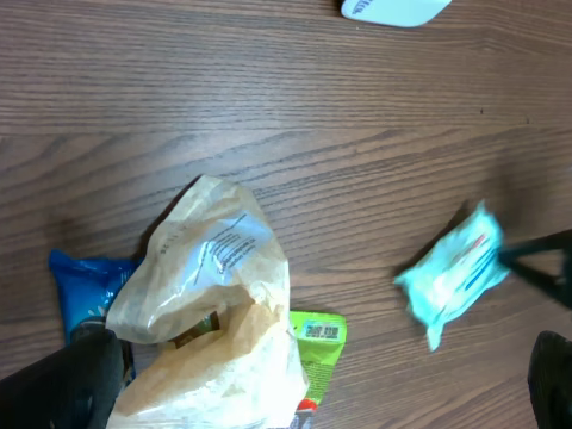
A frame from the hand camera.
Looking down the gripper's axis, how far ahead of the tips is the teal wipes packet at column 459, row 269? Answer in a sentence. Answer: I'd say 0.233 metres.
Sideways, where's the teal wipes packet at column 459, row 269 compared to the fingertips? Tell me briefly. Answer: From here, 0.131 metres right.
